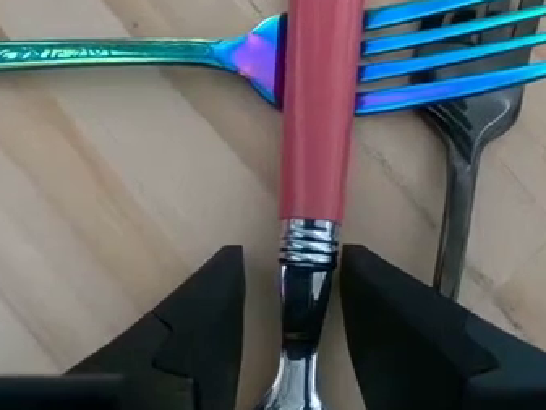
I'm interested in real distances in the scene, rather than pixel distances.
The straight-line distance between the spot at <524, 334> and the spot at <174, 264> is 6.8 centimeters.
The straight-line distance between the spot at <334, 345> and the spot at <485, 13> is 7.1 centimeters.
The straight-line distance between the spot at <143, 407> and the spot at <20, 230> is 7.3 centimeters.
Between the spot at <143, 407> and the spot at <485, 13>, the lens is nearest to the spot at <143, 407>.
